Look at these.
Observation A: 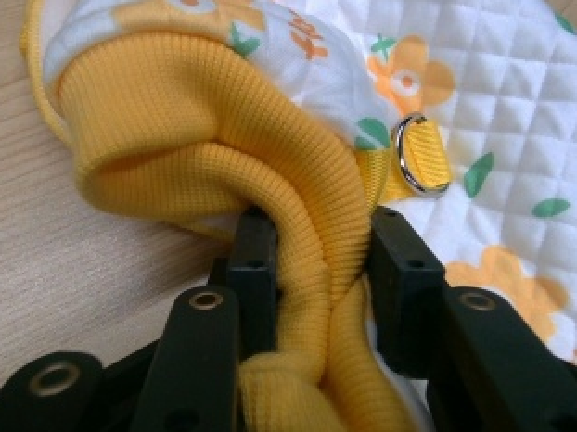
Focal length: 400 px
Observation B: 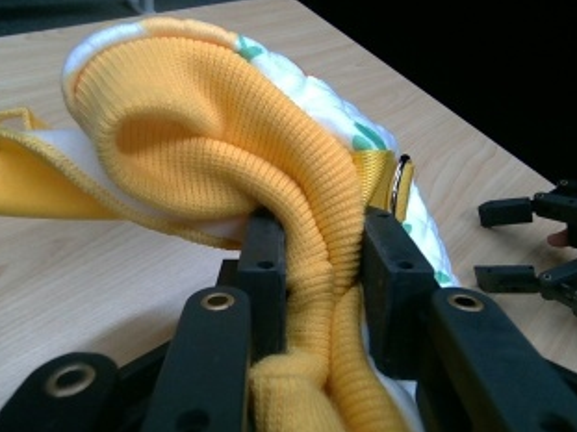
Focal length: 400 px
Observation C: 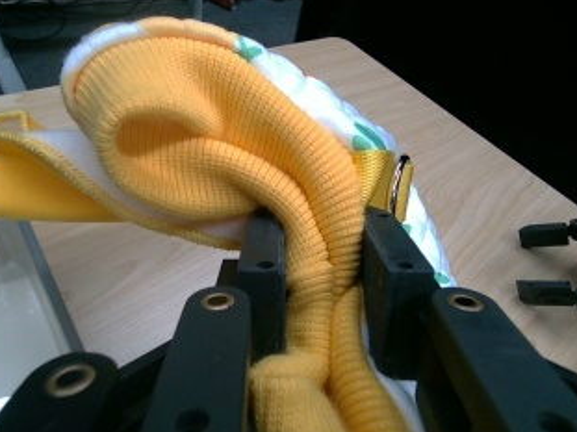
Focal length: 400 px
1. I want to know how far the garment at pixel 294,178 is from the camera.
3.7 inches
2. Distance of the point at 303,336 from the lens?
3.3 inches
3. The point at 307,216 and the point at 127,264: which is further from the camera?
the point at 127,264
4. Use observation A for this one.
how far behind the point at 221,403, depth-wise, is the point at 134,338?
2.0 inches
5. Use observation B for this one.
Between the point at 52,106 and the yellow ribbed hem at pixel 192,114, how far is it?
11.7 inches
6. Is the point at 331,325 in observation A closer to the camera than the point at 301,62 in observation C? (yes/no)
yes
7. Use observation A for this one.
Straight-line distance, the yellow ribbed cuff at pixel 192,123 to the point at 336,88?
1.2 inches
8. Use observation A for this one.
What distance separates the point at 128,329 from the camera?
3.9 inches
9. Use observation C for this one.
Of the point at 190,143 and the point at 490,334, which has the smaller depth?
the point at 490,334
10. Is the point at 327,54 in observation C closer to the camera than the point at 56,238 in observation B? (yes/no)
no
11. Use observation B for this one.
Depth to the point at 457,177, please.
15.7 inches
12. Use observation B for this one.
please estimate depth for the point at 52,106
12.6 inches
